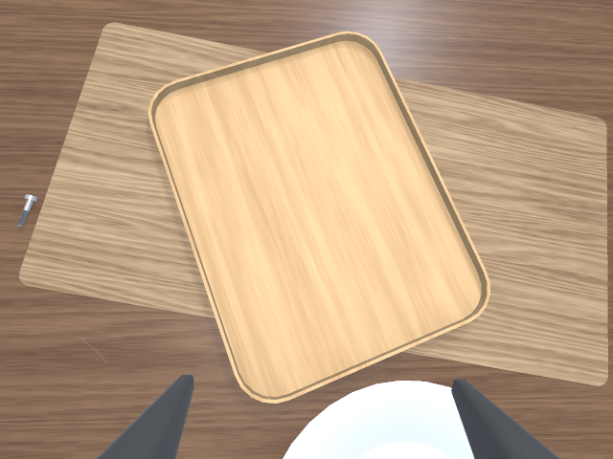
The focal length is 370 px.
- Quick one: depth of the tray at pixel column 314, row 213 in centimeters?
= 28.8
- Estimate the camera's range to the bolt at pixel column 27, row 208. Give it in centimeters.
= 27.3
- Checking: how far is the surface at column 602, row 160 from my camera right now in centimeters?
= 31.8
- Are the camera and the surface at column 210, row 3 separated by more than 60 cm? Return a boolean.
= false
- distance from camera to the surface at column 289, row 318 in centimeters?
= 27.1
